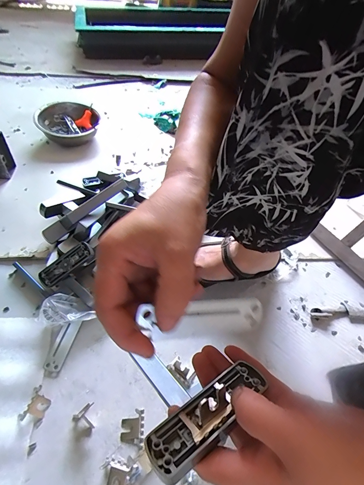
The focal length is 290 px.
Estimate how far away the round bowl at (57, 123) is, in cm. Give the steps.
Opposite edges: (33, 120), (100, 120)
True span ≈ 19.7 cm
Span in the image = 100 − 33 = 67 px
Depth = focal length × true span ÷ span in the image = 290 × 19.7 ÷ 67 = 85.3 cm
